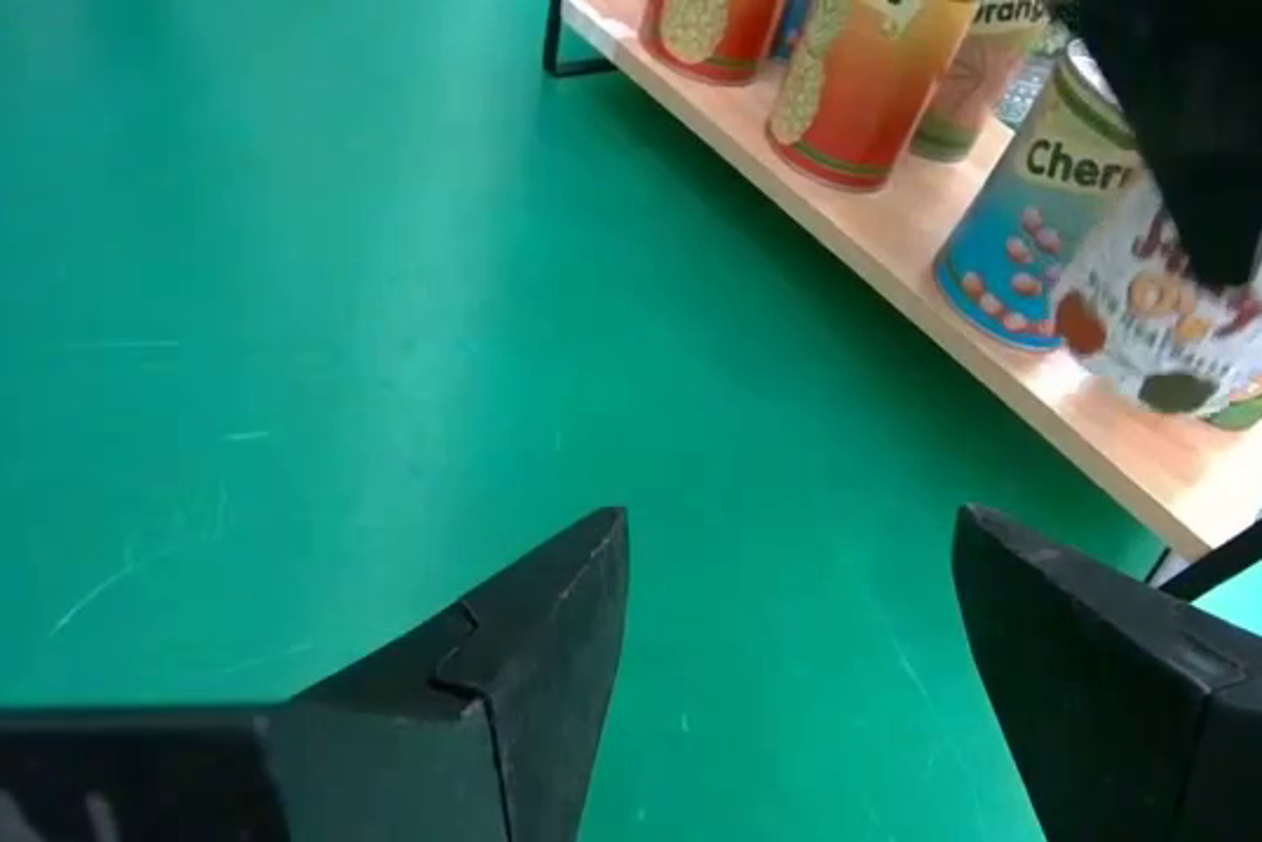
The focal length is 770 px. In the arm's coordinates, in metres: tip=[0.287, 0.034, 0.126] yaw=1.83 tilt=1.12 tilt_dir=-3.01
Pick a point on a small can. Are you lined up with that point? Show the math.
Small can: pixel (707, 36)
Where the gripper would land if it went straight down: (649, 814)
Error right in the image ~ -0.011 m (measured parallel to the ground, though from here the point appears right of the landing spot)
Error up in the image ~ 0.315 m
Image right, in the arm's axes = (cos(yaw), sin(yaw)) = (cos(1.83), sin(1.83)) = (-0.256, 0.967)
Image up, in the arm's axes = (-sin(yaw), cos(yaw)) = (-0.967, -0.256)
Move = error right * image right + error up * image up = -0.011 * (-0.256, 0.967) + 0.315 * (-0.967, -0.256) = (-0.302, -0.091) m
New position = tip + move = (0.287, 0.034) + (-0.302, -0.091) = (-0.015, -0.057) m
Distance to move = sqrt((-0.302)**2 + (-0.091)**2) = 0.315 m
Lined up (within 0.02 m)? 0.315 >= 0.02, so no
